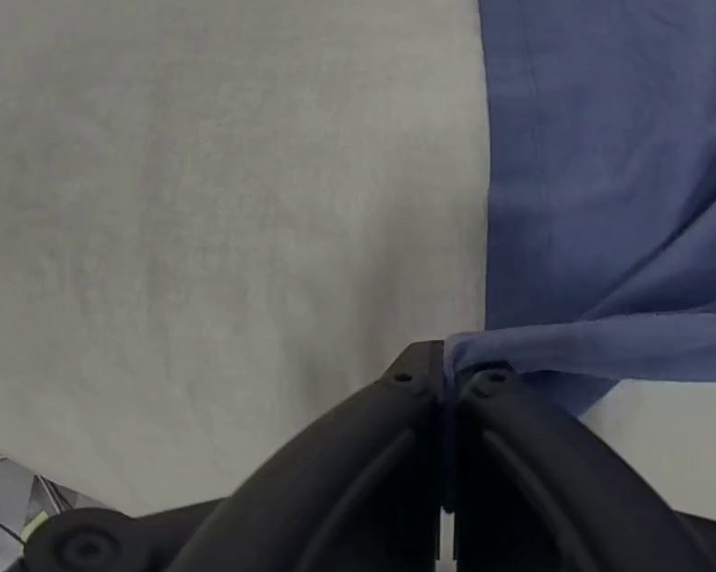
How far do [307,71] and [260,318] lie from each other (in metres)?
0.113

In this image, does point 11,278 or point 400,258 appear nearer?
point 400,258

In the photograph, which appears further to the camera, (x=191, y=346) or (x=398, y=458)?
(x=191, y=346)

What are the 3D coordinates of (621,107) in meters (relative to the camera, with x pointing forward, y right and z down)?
(0.175, 0.104, -0.067)

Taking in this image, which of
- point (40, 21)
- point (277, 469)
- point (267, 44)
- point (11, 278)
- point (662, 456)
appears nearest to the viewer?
point (277, 469)

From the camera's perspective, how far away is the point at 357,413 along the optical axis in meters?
0.090

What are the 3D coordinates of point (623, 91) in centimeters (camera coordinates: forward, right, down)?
(17.8, 10.7, -7.5)

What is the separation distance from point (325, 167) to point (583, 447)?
0.480 ft

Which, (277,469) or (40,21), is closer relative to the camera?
(277,469)

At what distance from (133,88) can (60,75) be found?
0.205 ft

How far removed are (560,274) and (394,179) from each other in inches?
2.72

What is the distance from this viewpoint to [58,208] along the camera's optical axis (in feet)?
0.696

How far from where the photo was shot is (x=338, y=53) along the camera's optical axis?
0.217 m

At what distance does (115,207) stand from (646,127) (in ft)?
0.720

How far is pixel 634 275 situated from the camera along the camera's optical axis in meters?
0.152

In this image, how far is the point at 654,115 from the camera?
17.1cm

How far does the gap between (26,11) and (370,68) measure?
0.278 metres

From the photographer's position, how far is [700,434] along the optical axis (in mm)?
141

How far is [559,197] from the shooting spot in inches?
6.66

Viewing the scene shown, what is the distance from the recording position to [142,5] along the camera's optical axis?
26.2cm

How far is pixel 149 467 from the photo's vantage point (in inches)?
6.59

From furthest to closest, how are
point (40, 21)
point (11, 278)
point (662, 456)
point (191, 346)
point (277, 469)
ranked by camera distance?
1. point (40, 21)
2. point (11, 278)
3. point (191, 346)
4. point (662, 456)
5. point (277, 469)

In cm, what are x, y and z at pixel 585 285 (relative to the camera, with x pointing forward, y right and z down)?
(15.8, 7.3, 0.2)
